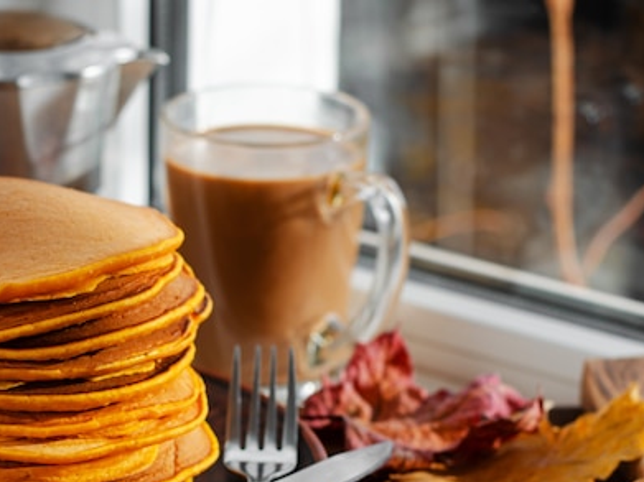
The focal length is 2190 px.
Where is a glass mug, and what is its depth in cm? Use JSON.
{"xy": [282, 221], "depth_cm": 109.9}
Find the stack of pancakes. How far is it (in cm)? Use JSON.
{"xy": [30, 366], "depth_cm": 82.2}
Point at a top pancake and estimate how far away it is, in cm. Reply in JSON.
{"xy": [2, 242], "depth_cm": 83.5}
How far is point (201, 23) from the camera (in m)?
1.306
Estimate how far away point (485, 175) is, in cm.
128.4
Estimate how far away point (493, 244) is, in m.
1.293
